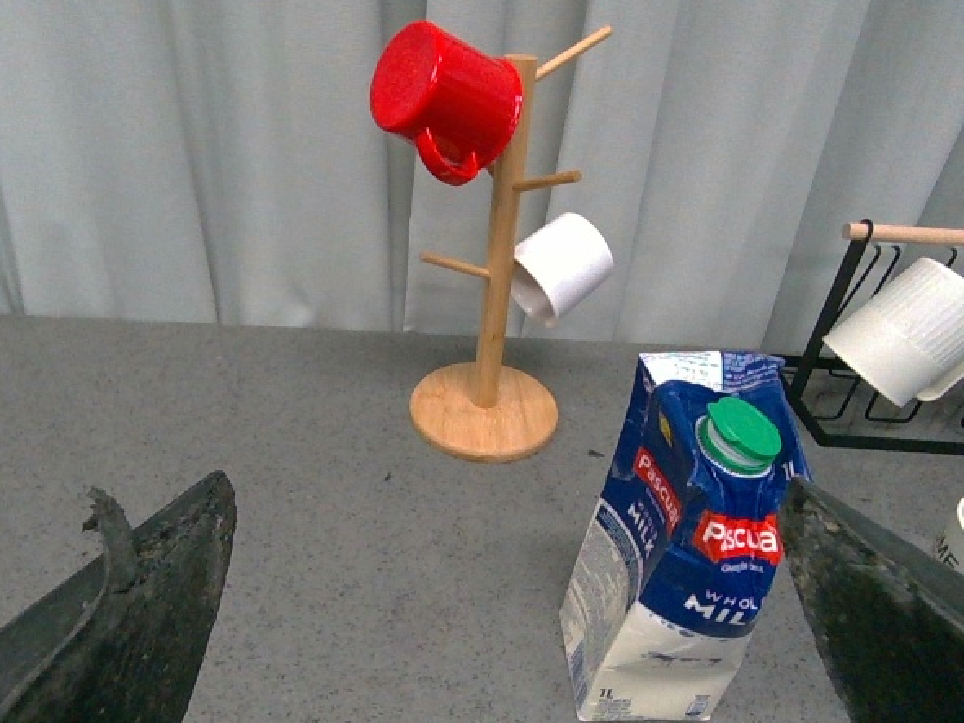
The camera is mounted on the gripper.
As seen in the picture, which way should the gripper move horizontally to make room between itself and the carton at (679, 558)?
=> Left.
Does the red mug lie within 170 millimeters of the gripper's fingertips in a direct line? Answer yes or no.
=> No.
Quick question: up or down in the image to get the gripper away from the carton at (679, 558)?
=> Up.
